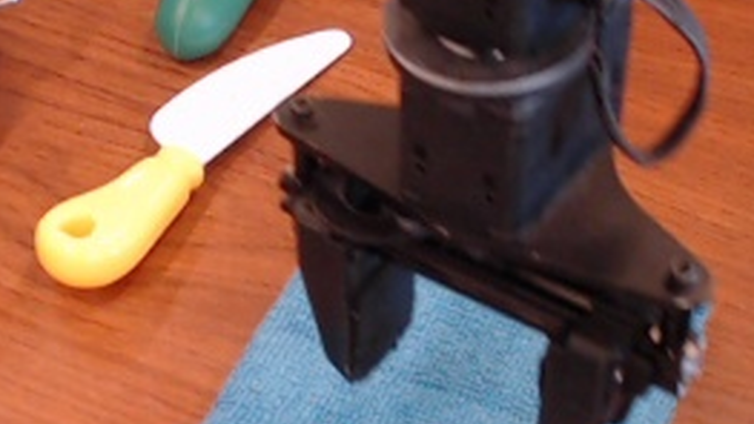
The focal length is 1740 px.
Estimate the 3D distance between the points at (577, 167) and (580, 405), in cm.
4.9
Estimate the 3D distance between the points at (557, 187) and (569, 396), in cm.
4.3
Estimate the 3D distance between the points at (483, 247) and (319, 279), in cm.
5.0
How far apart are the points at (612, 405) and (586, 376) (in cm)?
1.0
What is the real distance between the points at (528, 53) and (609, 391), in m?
0.08
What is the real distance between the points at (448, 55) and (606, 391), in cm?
8.0
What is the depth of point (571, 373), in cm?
35.4
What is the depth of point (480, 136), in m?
0.33
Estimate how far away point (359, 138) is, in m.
0.37
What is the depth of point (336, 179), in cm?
37.8
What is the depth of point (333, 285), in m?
0.39
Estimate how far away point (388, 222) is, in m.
0.38
